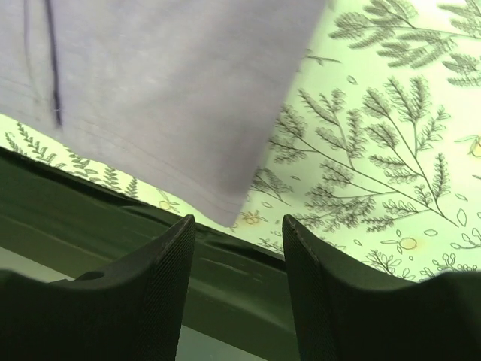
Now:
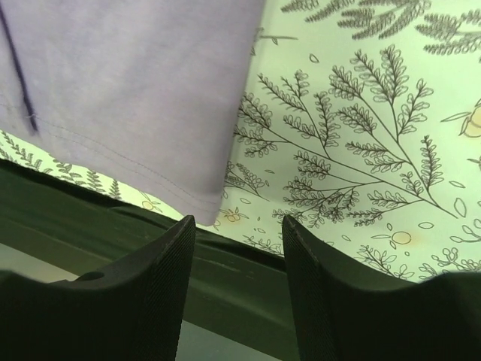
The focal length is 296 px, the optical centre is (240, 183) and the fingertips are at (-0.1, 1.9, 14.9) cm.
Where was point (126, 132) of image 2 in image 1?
[160, 133]
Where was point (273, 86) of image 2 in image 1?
[311, 100]
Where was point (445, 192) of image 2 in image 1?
[450, 203]
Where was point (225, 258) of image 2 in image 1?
[234, 260]
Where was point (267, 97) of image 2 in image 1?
[304, 110]
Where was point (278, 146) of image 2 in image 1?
[307, 155]
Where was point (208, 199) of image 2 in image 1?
[233, 202]
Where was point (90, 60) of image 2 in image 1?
[137, 61]
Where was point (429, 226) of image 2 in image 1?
[433, 233]
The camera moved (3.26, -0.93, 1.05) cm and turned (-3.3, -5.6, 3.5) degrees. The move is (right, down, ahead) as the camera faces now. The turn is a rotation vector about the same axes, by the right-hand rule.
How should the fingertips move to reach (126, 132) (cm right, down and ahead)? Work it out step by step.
Match in image 1: (160, 133)
Lens distortion: small
Without the rotation = (160, 133) rotated by (3.3, 5.6, -3.5) degrees = (186, 121)
Shift in x = 186 - 126 = 60 px
Pixels from centre = 186 - 240 = -54 px
Depth = (focal length * move right - pixels from centre * move ahead) / shift = (296 * 3.26 - (-54) * 1.05) / 60 = (964.96 - (-56.7)) / 60 = 1021.66 / 60 = 17.0 cm
Right of the camera = (x - centre x) * depth / focal length = (126 - 240) * 17.0 / 296 = -6.5 cm
Down from the camera = (y - centre y) * depth / focal length = (132 - 183) * 17.0 / 296 = -2.9 cm
From the fingertips = (right, down, depth) - fingertips = (-6.5, -2.9, 17.0) - (-0.1, 1.9, 14.9) = (-6.4, -4.8, 2.1) cm
Between the fingers? no
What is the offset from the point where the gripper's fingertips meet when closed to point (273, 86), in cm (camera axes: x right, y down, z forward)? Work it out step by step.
Match in image 1: (311, 100)
Lens distortion: small
Without the rotation = (311, 100) rotated by (3.3, 5.6, -3.5) degrees = (338, 73)
Shift in x = 338 - 273 = 65 px
Pixels from centre = 338 - 240 = 98 px
Depth = (focal length * move right - pixels from centre * move ahead) / shift = (296 * 3.26 - 98 * 1.05) / 65 = (964.96 - 102.9) / 65 = 862.06 / 65 = 13.3 cm
Right of the camera = (x - centre x) * depth / focal length = (273 - 240) * 13.3 / 296 = 1.5 cm
Down from the camera = (y - centre y) * depth / focal length = (86 - 183) * 13.3 / 296 = -4.4 cm
From the fingertips = (right, down, depth) - fingertips = (1.5, -4.4, 13.3) - (-0.1, 1.9, 14.9) = (1.6, -6.3, -1.6) cm
Between the fingers? no
